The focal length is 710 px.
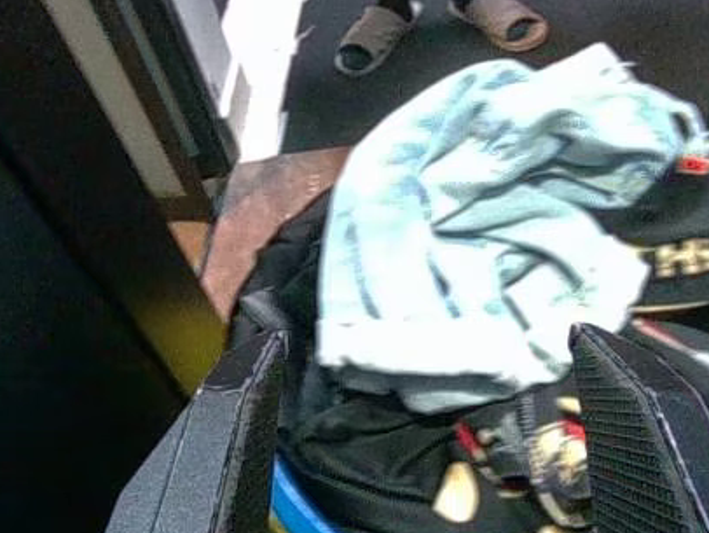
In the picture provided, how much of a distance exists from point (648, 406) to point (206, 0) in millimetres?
1265

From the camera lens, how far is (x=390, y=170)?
38.3 centimetres

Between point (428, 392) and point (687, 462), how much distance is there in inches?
10.27

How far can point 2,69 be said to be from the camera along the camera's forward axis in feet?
1.107

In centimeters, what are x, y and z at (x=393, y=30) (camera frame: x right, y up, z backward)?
(7.7, 45.7, -139.6)

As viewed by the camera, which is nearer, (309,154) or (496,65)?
(496,65)

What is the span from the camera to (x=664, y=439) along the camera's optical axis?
8.1 cm

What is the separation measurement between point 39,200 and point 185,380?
7.51 inches

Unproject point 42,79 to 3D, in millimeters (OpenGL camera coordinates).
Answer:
(-163, 97, -371)

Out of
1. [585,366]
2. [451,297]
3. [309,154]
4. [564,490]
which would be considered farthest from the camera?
[309,154]

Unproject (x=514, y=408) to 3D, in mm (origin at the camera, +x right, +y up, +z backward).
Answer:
(71, -63, -318)

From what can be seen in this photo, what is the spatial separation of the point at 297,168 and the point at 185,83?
230mm

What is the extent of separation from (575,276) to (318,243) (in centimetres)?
15.0

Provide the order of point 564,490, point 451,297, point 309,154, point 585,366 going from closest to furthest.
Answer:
point 585,366, point 564,490, point 451,297, point 309,154

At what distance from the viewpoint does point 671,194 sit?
1.149ft

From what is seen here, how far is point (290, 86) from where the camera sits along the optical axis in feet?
4.553

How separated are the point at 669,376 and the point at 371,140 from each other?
0.323 meters

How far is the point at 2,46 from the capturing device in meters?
0.340

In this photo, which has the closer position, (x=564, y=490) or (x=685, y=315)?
(x=564, y=490)

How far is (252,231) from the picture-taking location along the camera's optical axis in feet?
3.731

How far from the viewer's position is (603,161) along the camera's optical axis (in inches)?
13.65

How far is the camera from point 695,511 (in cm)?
7.3
